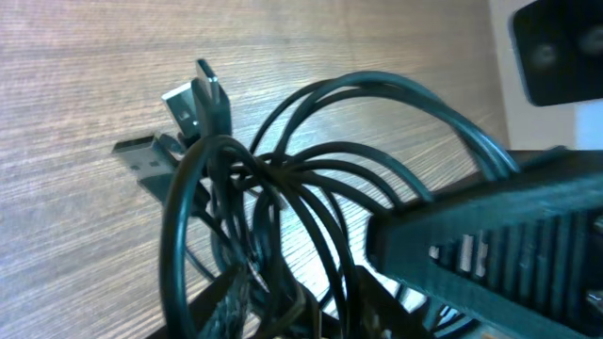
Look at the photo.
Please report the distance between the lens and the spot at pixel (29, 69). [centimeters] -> 18.2 centimeters
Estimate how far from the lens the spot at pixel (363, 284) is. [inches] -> 3.0 inches
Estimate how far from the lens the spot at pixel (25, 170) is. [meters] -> 0.179 meters
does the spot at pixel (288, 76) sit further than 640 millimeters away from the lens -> No
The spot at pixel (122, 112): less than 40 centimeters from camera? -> Yes
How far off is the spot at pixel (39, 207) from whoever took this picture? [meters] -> 0.183 meters
